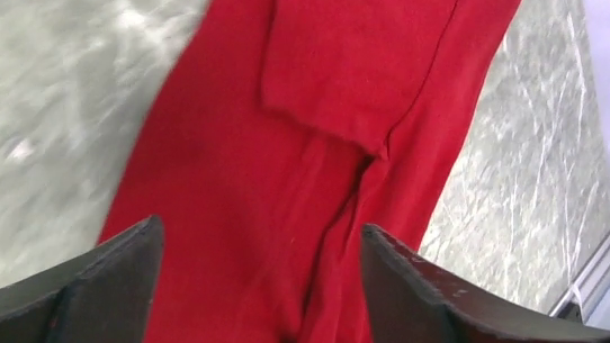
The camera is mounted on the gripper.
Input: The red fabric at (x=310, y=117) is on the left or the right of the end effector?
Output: right
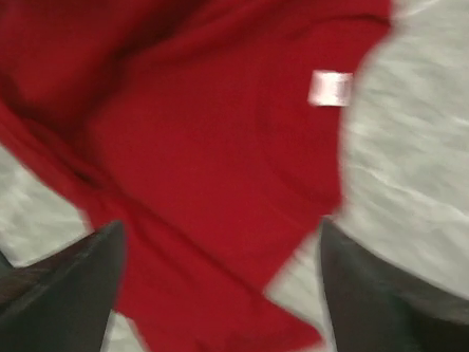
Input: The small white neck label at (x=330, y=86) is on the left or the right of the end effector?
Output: right
